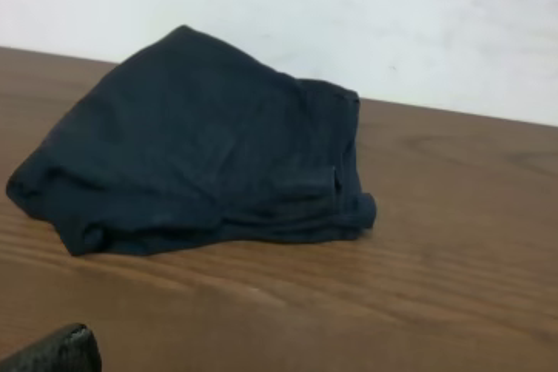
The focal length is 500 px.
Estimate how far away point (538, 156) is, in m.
0.543
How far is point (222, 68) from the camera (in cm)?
48.9
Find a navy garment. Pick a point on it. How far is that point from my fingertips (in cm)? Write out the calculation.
Where the fingertips would meet: at (330, 350), depth ≈ 9.5 cm
Navy garment: at (196, 156), depth ≈ 40.4 cm
Forward = object depth - fingertip depth = 40.4 - 9.5 = 30.9 cm
Right of the fingertips ≈ -11.1 cm
Down from the fingertips ≈ -4.7 cm
Distance = √(forward² + right² + down²) = √(30.9² + (-11.1)² + (-4.7)²) = 33.2 cm
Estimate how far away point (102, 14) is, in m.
0.587
